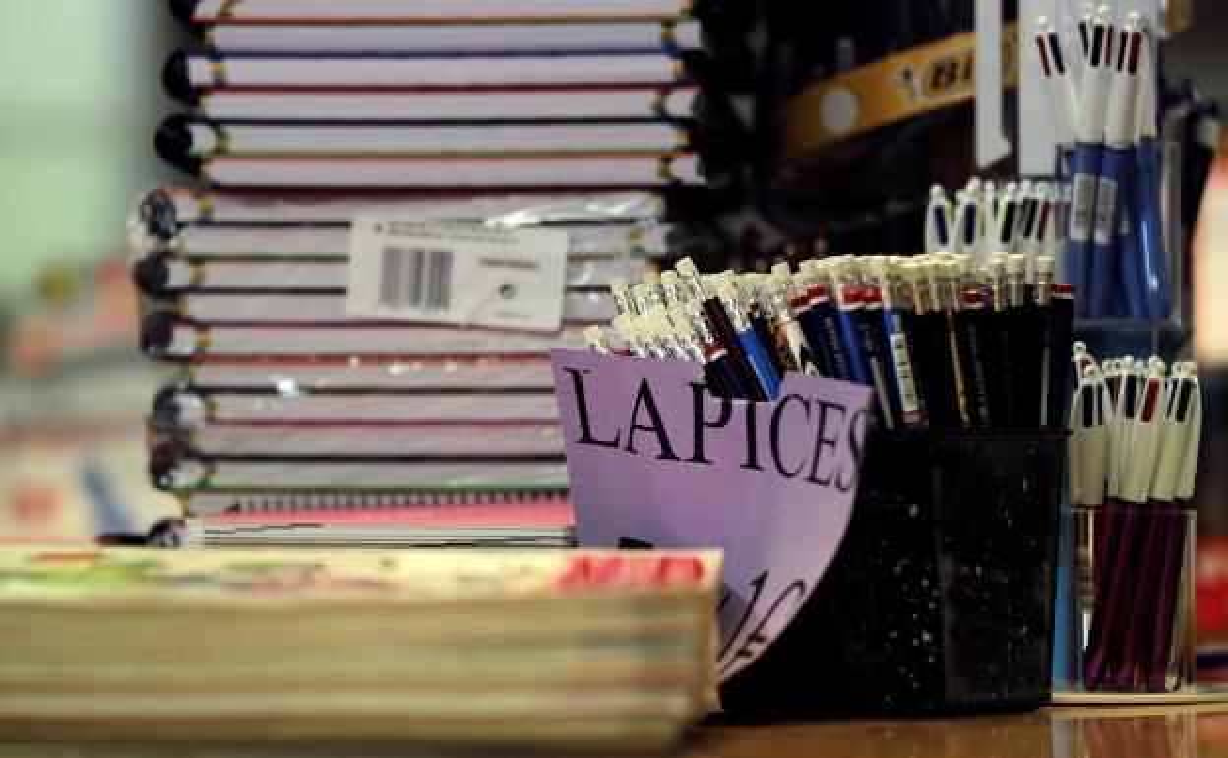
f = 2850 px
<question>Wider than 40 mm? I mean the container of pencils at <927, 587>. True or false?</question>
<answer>true</answer>
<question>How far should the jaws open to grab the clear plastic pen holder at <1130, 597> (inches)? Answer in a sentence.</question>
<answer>The clear plastic pen holder at <1130, 597> is approximately 2.3 in in width.</answer>
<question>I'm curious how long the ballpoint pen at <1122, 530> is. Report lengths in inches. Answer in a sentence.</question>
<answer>Judging from the image, the ballpoint pen at <1122, 530> is about 5.5 in long.</answer>
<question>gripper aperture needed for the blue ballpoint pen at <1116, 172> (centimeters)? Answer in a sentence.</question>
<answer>The blue ballpoint pen at <1116, 172> has a width of 1.3 cm.</answer>
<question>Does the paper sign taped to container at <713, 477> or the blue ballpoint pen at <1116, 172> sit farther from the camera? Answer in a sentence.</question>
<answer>Looking at the paper sign taped to container at <713, 477> and the blue ballpoint pen at <1116, 172>, the one further back is the blue ballpoint pen.</answer>
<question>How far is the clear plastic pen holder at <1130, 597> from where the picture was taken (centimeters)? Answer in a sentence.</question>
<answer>The clear plastic pen holder at <1130, 597> has a depth from the camera of 124.5 cm.</answer>
